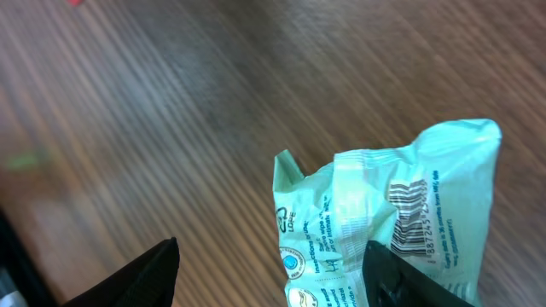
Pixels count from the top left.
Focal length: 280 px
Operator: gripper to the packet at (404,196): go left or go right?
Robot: right
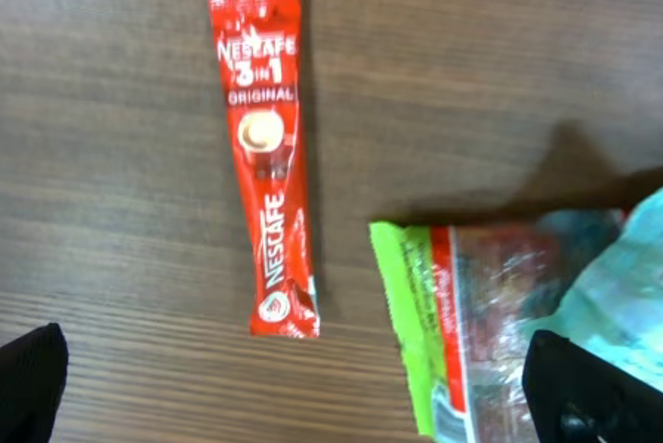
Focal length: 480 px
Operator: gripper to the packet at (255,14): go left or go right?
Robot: left
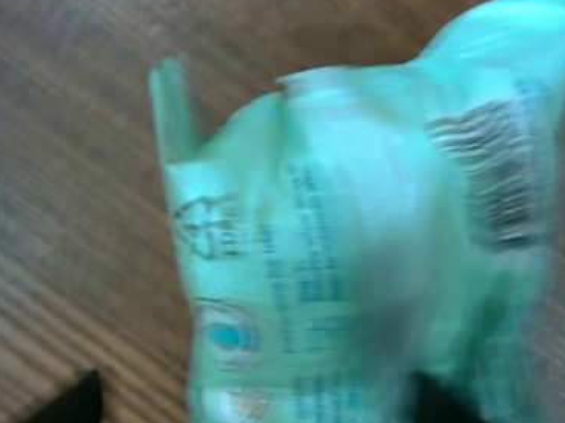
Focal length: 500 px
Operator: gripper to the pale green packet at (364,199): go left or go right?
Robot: right
